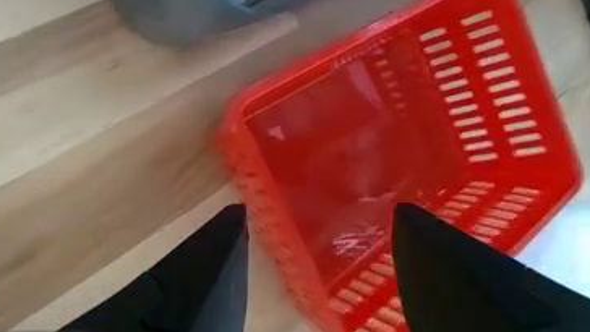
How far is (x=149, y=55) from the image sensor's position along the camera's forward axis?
0.671 feet

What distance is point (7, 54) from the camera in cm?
17.8

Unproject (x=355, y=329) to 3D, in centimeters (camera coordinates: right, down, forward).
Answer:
(2.5, 6.7, 22.1)

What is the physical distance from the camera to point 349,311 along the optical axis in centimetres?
23.2

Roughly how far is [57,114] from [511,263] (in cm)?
16.2

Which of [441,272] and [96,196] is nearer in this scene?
[441,272]

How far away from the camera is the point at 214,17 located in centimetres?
20.2

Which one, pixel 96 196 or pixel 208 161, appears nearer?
pixel 96 196

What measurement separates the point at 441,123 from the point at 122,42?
17.2 cm

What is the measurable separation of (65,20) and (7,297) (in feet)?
0.33

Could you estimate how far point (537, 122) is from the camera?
269 mm

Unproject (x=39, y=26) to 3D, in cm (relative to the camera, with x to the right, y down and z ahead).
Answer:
(-9.2, -5.0, 18.3)

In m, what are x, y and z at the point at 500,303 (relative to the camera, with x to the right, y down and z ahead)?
(0.026, 0.017, 0.068)

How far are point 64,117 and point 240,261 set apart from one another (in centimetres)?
12.9

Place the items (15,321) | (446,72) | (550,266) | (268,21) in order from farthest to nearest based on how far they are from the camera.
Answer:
(550,266)
(446,72)
(268,21)
(15,321)

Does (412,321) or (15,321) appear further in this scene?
(15,321)

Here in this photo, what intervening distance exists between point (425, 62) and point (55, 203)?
0.19 meters

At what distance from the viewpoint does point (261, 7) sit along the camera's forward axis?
0.755ft

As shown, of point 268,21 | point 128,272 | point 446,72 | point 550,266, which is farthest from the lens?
point 550,266

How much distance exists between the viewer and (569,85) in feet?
1.16

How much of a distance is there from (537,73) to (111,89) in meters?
0.20

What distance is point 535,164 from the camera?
0.903 ft

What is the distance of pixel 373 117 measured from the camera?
0.26 meters
